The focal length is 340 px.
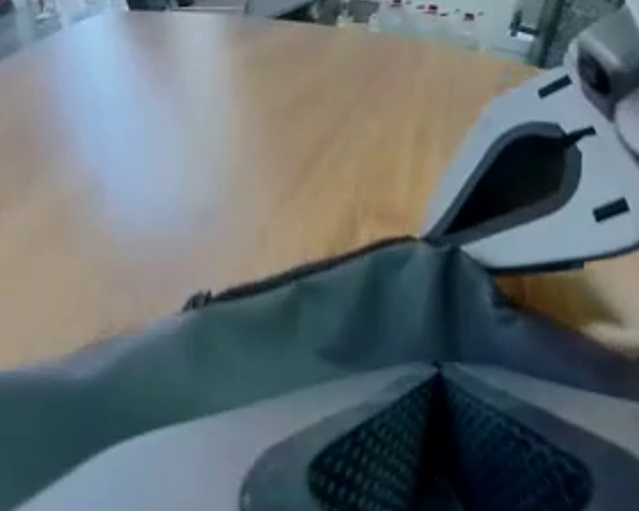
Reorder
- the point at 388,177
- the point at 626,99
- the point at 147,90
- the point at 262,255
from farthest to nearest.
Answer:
1. the point at 147,90
2. the point at 388,177
3. the point at 262,255
4. the point at 626,99

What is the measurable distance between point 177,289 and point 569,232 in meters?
0.211

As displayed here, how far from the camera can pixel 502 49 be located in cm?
199.0

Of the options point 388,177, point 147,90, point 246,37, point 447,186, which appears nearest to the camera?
point 447,186

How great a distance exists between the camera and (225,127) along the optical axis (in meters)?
0.327

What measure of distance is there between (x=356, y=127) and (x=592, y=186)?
0.252 metres

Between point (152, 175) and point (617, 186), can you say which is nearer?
point (617, 186)

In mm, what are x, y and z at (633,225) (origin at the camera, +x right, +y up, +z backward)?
(108, 6, -88)

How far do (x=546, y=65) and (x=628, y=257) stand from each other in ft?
6.843

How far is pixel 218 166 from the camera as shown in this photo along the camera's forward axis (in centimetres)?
28.9

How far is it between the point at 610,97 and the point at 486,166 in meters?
0.067

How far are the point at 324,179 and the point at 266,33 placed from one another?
40.8cm

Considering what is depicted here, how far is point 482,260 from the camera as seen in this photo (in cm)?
14.3

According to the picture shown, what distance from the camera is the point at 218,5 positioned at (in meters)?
1.757

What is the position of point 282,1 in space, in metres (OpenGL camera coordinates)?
(-0.320, 1.526, -1.841)

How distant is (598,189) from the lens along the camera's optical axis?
9.9 centimetres

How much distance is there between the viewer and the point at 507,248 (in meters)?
0.133

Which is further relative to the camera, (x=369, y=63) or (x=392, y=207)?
(x=369, y=63)

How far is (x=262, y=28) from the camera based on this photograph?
0.539m

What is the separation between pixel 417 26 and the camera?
2024 mm

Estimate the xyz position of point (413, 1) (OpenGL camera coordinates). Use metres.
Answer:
(0.565, 1.808, -1.990)

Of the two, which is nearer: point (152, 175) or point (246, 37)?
point (152, 175)

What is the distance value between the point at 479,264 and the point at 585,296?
0.109 m
